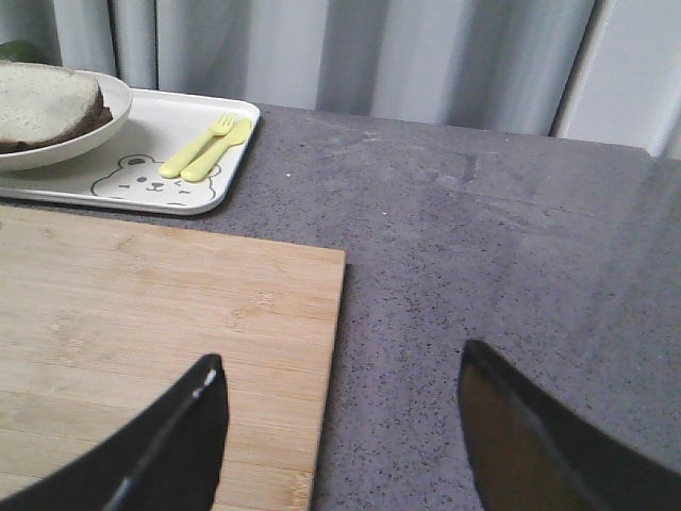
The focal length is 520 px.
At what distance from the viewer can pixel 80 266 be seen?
15.28 inches

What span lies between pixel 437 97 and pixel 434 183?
0.631 feet

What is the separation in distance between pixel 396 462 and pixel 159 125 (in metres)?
0.489

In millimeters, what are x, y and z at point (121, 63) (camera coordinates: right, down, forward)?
(-296, -247, 726)

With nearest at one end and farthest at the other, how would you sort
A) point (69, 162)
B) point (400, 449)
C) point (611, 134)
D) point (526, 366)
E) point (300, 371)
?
point (400, 449) → point (300, 371) → point (526, 366) → point (69, 162) → point (611, 134)

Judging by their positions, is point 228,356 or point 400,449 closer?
point 400,449

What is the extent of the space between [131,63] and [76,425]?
1.867ft

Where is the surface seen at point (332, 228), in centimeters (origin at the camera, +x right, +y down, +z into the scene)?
(-0.4, -1.4, 49.1)

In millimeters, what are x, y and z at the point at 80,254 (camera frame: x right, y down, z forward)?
(-194, 9, 399)

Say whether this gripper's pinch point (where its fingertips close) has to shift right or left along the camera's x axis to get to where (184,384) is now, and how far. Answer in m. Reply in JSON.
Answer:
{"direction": "left", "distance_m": 0.031}

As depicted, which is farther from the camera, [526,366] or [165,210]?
[165,210]

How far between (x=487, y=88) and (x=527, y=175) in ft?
0.518

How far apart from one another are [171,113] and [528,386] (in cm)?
64.5

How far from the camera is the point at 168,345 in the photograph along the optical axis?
335 mm

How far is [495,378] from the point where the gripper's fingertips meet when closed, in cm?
3.5

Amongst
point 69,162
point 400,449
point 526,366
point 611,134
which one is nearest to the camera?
point 400,449

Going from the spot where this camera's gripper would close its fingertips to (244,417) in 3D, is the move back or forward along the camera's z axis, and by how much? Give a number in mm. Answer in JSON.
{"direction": "forward", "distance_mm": 181}

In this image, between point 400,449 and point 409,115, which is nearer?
point 400,449

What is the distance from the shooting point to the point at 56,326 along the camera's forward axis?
34.1 centimetres

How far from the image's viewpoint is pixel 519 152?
2.195 feet

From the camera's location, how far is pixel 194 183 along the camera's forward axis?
1.726 ft

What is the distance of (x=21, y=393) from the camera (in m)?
0.299

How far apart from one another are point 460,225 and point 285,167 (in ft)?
0.659

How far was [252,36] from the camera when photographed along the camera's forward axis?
2.310 ft

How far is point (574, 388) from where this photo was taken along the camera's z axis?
1.174 feet

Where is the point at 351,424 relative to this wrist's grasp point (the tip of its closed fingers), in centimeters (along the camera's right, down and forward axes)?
(0.6, 7.8, 20.2)

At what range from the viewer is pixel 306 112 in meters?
0.716
